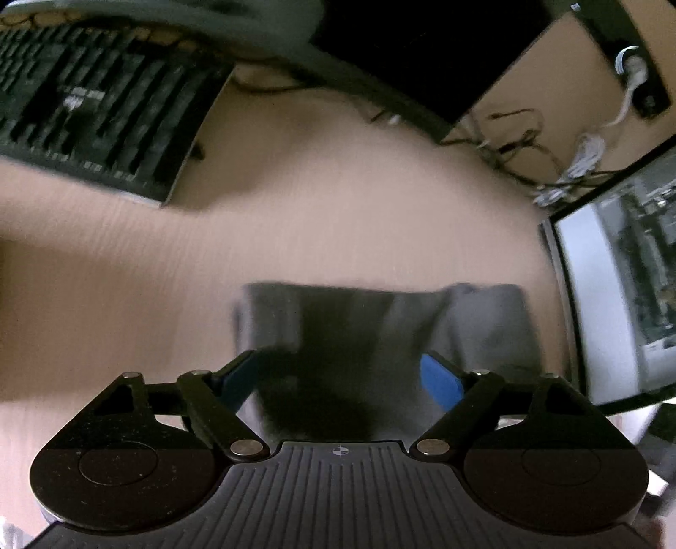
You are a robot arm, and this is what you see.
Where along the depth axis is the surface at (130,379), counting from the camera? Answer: approx. 8.1 centimetres
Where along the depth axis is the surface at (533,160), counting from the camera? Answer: approx. 44.5 centimetres
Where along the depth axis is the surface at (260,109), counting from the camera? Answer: approx. 27.1 centimetres
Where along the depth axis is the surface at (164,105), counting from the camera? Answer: approx. 17.1 centimetres
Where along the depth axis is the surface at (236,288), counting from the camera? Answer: approx. 19.9 centimetres
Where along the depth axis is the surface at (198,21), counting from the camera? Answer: approx. 14.9 centimetres
